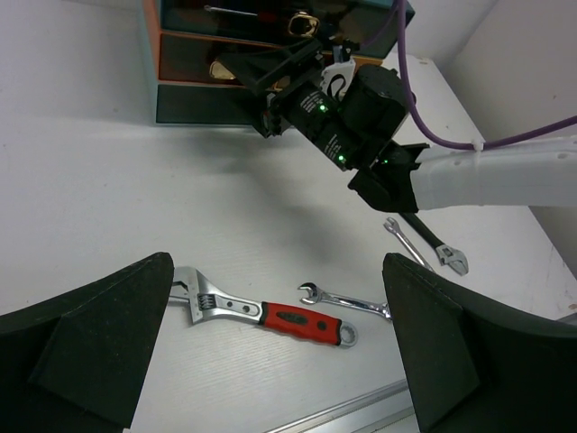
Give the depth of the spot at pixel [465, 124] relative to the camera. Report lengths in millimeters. 822 millimetres
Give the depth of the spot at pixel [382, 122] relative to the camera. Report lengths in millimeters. 368 millimetres
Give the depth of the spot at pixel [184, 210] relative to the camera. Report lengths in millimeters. 465 millimetres
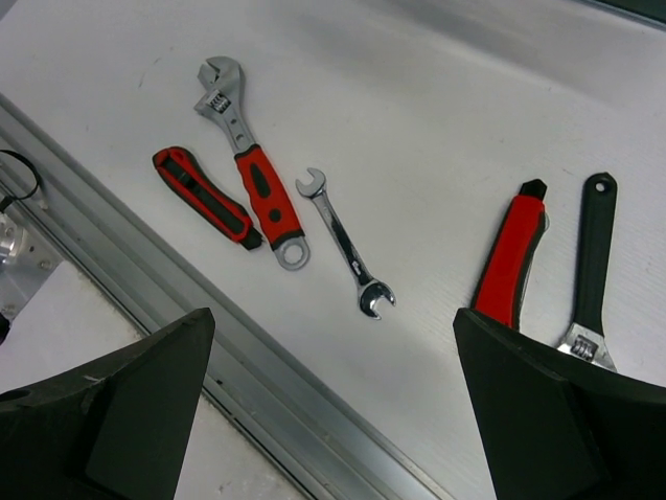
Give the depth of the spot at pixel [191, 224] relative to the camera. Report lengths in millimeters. 414 millimetres
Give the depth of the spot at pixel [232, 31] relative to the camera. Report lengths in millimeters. 457 millimetres
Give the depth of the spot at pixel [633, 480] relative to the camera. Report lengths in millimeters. 62 millimetres
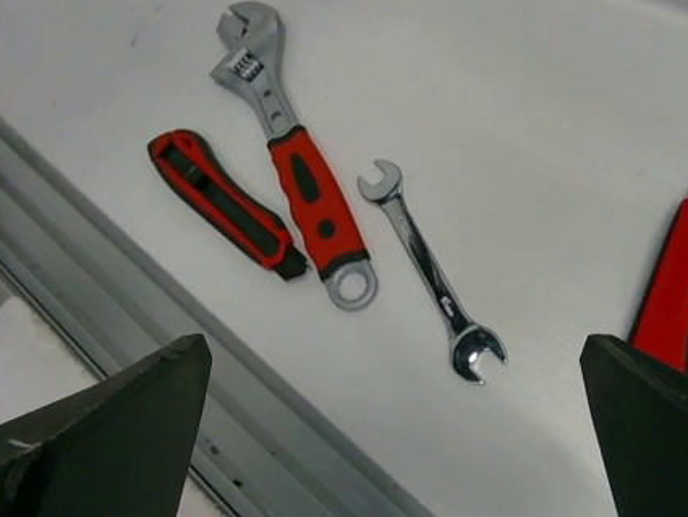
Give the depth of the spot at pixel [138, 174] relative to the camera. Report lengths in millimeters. 475 millimetres
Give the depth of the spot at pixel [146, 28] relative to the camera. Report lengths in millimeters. 515 millimetres
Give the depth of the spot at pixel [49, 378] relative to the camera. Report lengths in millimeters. 444 millimetres
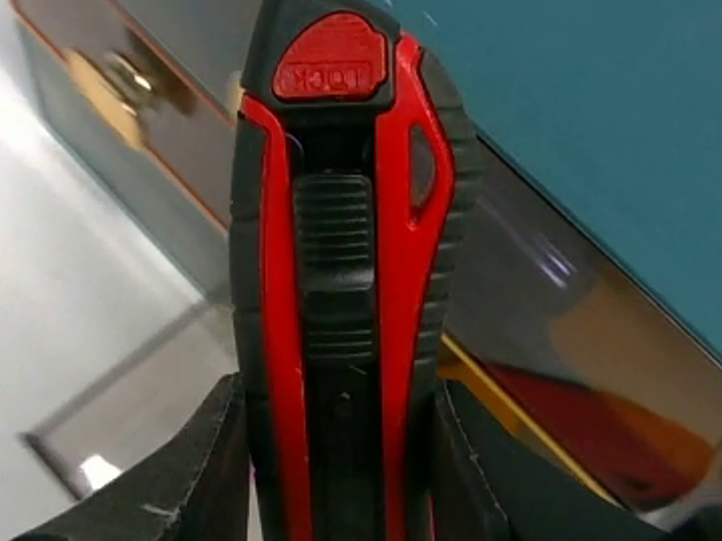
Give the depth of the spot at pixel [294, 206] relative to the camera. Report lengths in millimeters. 125 millimetres
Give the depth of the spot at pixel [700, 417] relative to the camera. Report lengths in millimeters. 171 millimetres
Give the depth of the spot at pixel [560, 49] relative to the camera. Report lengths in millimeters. 179 millimetres
